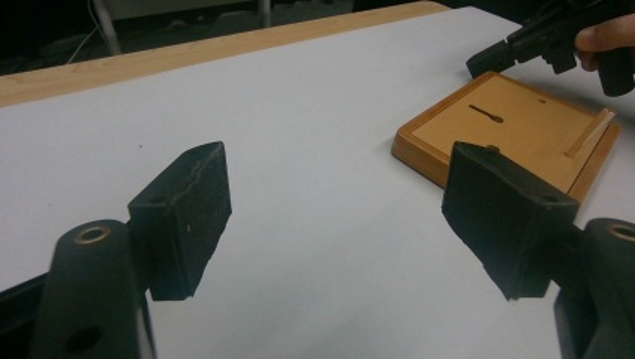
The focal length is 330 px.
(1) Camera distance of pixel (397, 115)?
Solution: 11.5 inches.
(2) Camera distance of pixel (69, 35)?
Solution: 64.9 inches.
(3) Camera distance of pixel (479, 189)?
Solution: 3.6 inches.
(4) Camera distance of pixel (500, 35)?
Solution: 18.7 inches.
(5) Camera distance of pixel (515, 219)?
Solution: 3.1 inches.
